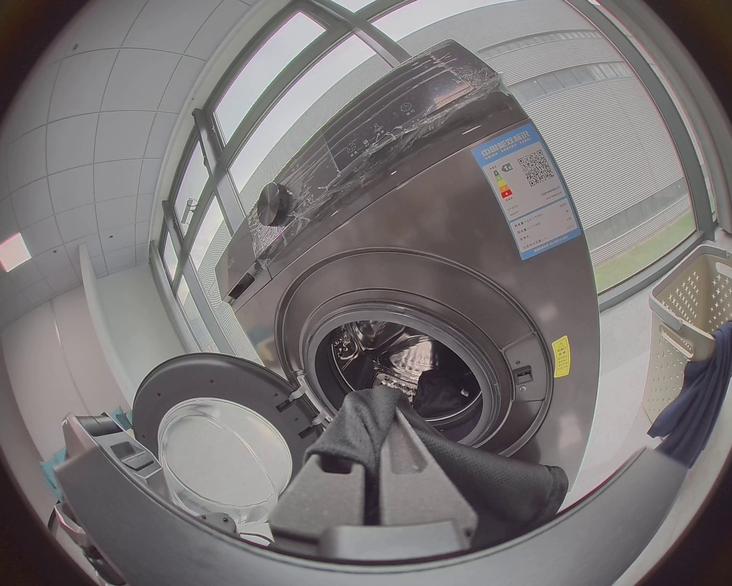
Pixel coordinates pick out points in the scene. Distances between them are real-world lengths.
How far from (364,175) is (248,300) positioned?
0.318 m

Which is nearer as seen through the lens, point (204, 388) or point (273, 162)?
point (204, 388)

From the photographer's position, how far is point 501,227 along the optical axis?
0.151m

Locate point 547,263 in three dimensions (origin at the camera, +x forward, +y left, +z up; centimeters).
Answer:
(14.1, -16.5, 2.7)

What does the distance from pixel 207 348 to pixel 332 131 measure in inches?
134.74

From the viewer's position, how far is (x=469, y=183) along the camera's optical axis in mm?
150

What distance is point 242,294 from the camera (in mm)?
358

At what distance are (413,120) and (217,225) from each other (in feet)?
6.938

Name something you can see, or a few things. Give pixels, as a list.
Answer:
- blue cloth (699, 389)

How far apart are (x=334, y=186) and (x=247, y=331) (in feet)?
1.229

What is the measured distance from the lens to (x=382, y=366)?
0.653 metres

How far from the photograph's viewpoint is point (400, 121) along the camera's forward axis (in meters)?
0.146

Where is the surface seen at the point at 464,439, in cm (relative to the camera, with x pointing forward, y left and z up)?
(24.9, -15.5, -23.3)

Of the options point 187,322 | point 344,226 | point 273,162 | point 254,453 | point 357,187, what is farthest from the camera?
point 187,322

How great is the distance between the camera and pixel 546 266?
0.142 metres

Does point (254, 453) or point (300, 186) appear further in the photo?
point (254, 453)

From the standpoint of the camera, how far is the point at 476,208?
0.155 meters

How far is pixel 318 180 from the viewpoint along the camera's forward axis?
0.202 m
